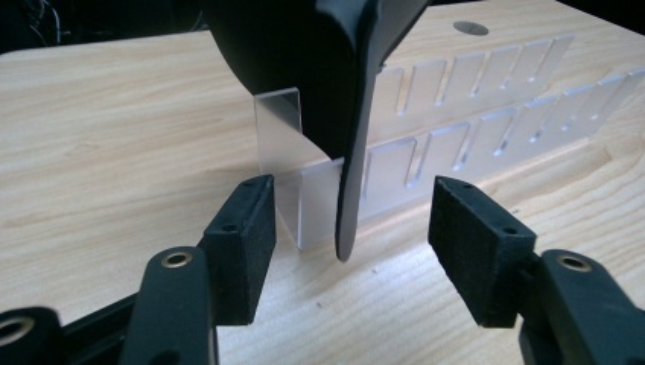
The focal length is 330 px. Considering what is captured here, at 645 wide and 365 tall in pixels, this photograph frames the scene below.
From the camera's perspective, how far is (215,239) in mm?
74

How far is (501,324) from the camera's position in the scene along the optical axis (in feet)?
0.261

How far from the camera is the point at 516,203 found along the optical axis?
0.919 feet

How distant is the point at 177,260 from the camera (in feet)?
0.231

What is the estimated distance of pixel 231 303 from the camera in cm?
7.9

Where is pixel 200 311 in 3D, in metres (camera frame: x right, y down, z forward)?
(-0.021, 0.022, 0.055)

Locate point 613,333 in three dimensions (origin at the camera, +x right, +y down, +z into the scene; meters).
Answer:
(0.045, 0.023, 0.051)

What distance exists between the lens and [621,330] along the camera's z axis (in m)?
0.051

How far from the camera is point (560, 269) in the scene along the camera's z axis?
0.065 metres

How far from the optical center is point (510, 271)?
0.248 feet

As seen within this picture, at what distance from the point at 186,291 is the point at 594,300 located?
72 mm
